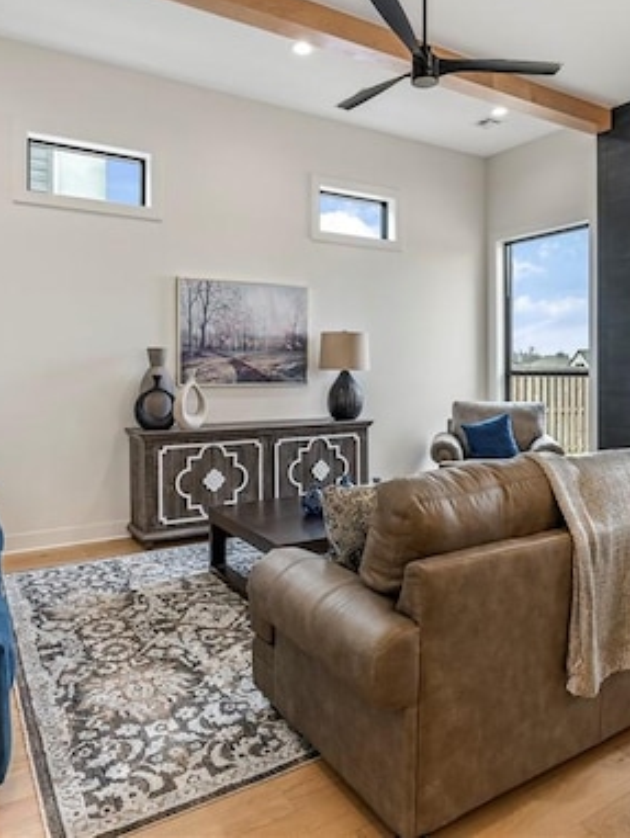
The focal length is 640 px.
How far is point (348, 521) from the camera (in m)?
2.041
